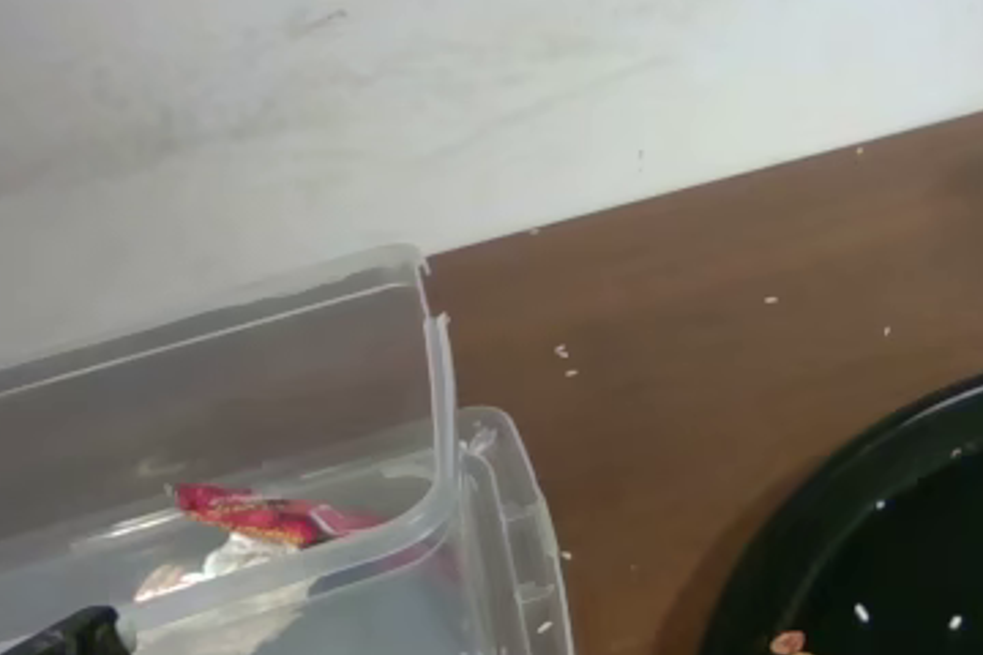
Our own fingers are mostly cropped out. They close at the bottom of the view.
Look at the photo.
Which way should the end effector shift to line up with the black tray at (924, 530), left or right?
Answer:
Pretty sure it's right.
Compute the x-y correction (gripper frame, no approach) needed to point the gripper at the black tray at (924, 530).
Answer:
Shift 12.6 cm right and 12.8 cm down.
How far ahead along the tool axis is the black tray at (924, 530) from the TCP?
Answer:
Roughly 18.2 cm ahead of the tips.
